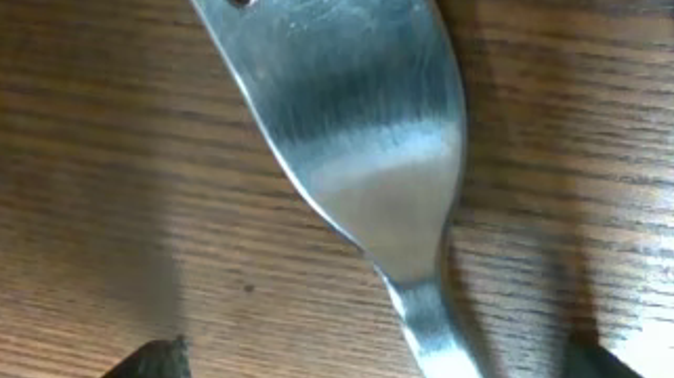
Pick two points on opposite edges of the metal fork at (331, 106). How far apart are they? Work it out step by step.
Real span ≈ 2.6 cm
Opposite edges: (269, 143), (446, 39)
Span in pixels = √((446 - 269)² + (143 - 39)²) = 205 px
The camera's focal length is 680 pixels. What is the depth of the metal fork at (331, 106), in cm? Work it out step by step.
Depth = focal length · real span / span in pixels = 680 · 2.6 / 205 = 8.6 cm
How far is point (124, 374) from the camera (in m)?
0.080
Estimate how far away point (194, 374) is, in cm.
10.9
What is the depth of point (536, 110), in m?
0.085
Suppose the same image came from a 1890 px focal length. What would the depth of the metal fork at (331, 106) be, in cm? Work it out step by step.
Depth = focal length · real span / span in pixels = 1890 · 2.6 / 205 = 24.0 cm
